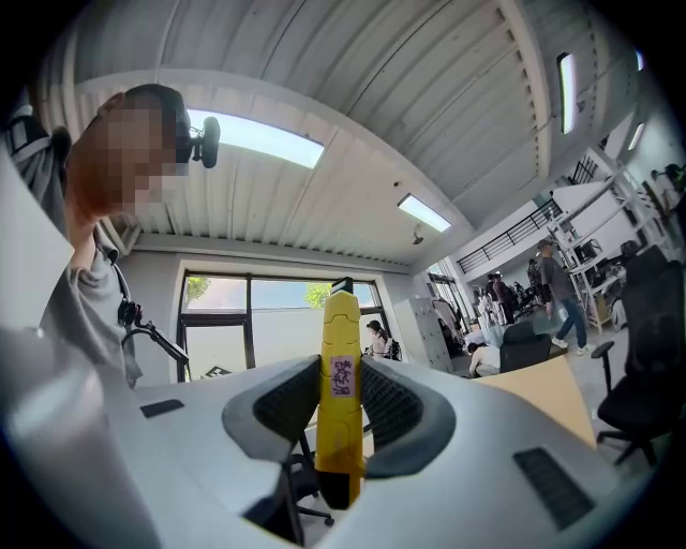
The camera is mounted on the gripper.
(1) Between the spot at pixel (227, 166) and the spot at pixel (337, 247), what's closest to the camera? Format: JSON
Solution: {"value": "spot at pixel (227, 166)"}
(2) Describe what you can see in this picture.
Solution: A wide fisheye view shows dark gripper jaws holding a long yellow object with a small label, with a person wearing head-mounted gear at the left and a bright workspace with windows, office chairs and other people behind.
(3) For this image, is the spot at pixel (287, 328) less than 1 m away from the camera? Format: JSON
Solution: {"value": false}
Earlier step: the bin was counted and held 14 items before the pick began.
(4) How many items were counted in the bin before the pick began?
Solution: 14 items
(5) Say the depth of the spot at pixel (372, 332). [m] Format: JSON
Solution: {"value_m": 2.71}
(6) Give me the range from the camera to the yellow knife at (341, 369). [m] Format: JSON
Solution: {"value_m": 0.10}
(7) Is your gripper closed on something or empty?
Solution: It is closed on a yellow object, holding it between its two jaws.
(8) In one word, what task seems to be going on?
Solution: Grasping
